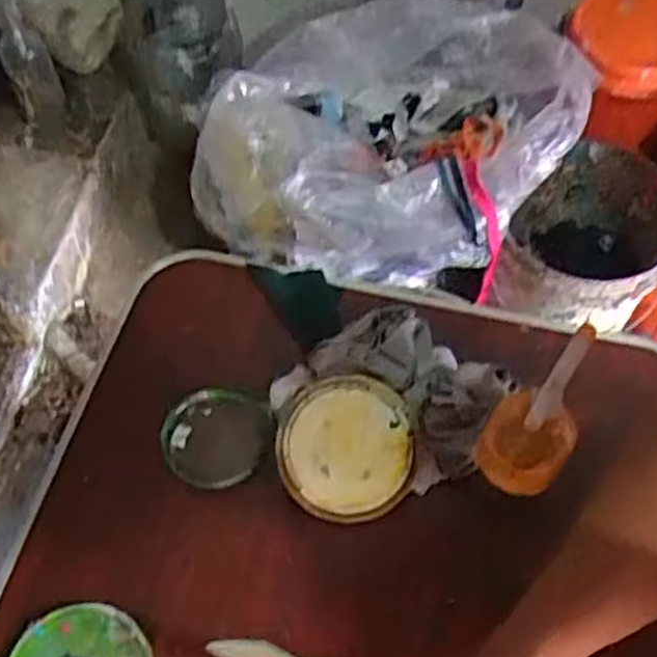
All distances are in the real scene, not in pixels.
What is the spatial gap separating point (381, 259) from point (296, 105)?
0.29 m

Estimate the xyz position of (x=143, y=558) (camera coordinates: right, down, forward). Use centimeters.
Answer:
(-16.8, 20.9, 68.1)

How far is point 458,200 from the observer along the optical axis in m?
1.23

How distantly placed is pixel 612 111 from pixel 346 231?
49.2cm

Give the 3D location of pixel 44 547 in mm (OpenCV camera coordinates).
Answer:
(-250, 192, 662)

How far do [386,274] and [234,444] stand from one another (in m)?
0.69

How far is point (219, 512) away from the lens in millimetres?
696

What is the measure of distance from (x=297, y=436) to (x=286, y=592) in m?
0.14

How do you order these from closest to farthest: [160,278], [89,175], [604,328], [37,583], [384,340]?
[37,583], [384,340], [160,278], [604,328], [89,175]

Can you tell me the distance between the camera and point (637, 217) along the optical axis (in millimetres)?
1493

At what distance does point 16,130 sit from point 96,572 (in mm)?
1232

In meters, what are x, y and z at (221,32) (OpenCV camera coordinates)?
(-0.236, -0.646, 1.811)

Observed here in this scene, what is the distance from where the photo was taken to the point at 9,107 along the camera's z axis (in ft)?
5.37

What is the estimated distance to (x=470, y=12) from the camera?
4.387 ft

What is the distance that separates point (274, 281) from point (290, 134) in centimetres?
59.3

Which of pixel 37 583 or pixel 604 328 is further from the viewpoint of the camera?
pixel 604 328

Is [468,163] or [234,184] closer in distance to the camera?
[468,163]

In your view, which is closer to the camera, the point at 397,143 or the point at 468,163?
the point at 468,163

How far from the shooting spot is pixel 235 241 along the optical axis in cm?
139.5

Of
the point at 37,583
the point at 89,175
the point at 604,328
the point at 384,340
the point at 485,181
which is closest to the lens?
the point at 37,583

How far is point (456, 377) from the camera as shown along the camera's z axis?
0.72 metres

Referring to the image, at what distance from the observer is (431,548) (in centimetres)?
69.1

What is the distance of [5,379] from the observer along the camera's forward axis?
142.3 centimetres
